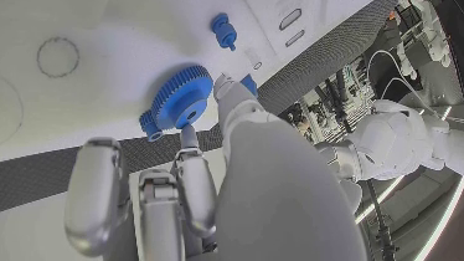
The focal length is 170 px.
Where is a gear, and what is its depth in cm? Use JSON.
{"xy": [176, 97], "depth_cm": 13.6}
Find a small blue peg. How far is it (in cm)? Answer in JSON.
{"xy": [225, 31], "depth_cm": 10.4}
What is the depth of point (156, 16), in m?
0.08
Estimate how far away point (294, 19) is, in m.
0.13
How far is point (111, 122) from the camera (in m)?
0.13
